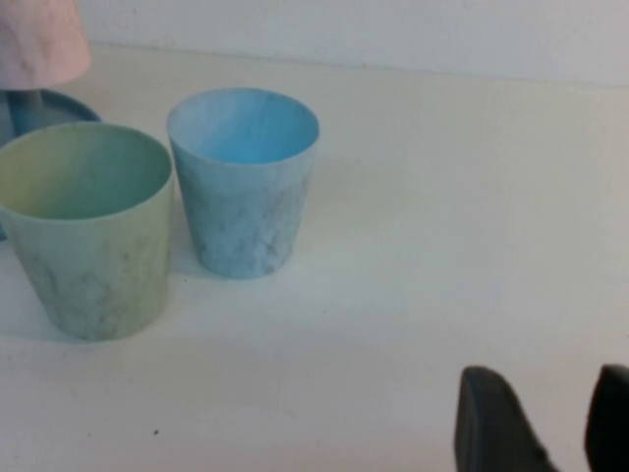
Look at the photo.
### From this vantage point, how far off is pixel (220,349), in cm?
31.4 cm

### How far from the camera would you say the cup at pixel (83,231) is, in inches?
9.8 in

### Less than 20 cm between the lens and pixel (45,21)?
no

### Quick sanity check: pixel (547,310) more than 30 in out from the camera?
no

